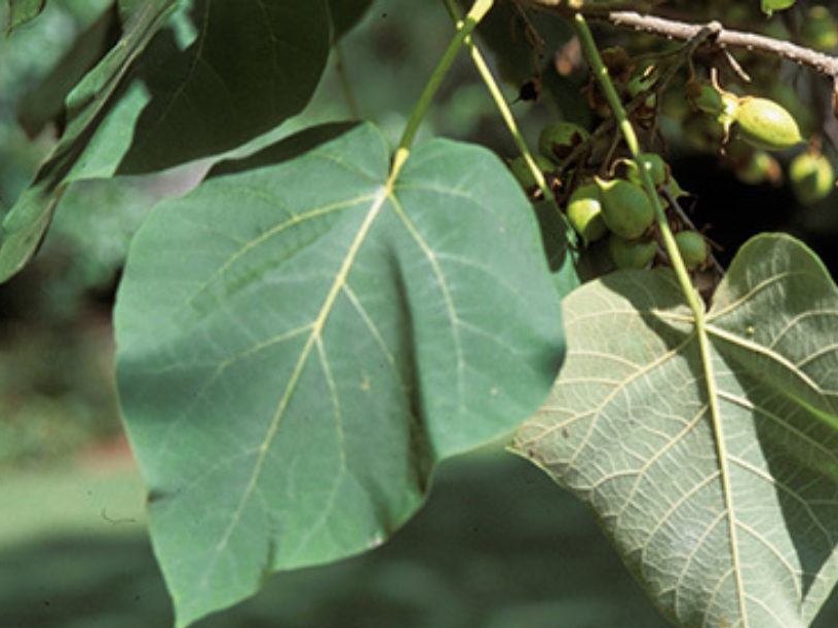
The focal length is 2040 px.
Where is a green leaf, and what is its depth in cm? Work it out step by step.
Location: (322, 350)
Edge pixels: (152, 542), (496, 158)
Size in the image = sqrt((496 - 152)**2 + (542 - 158)**2) = 516 px
True size ~ 20.9 cm
Depth = focal length * true size / size in the image = 2040 * 20.9 / 516 = 82.6 cm
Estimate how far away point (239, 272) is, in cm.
84.0
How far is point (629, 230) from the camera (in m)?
0.920
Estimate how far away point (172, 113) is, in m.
0.911
